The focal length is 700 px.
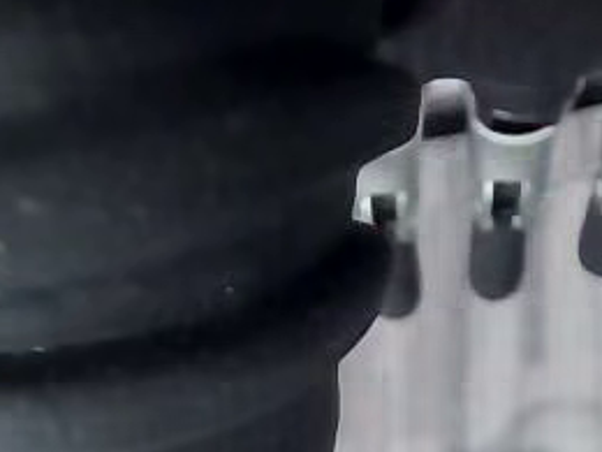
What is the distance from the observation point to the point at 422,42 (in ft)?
0.231

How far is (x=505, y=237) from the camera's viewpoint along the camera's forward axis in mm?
165

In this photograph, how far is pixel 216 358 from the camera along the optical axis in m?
0.058

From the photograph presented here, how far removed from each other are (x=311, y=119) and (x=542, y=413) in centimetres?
63.4

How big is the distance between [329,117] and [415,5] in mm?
13

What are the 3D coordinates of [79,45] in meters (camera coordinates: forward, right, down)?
(0.049, -0.013, -0.010)

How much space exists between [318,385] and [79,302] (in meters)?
0.024

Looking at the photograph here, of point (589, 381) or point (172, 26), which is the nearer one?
point (172, 26)

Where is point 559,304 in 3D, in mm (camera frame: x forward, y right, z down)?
(658, 252, 73)

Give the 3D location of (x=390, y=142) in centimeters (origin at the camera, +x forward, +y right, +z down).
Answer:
(6.8, 0.9, -0.8)

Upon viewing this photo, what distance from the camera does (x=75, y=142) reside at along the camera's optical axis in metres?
0.050

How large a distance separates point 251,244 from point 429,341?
682mm

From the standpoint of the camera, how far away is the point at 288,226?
0.061 meters

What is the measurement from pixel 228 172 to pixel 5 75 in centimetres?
1.4

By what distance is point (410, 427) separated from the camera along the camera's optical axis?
0.687m

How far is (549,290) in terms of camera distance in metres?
0.668

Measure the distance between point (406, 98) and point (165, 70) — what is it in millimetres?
23

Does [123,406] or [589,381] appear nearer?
[123,406]

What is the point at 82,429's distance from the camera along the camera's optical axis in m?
0.056

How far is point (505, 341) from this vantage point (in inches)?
26.42
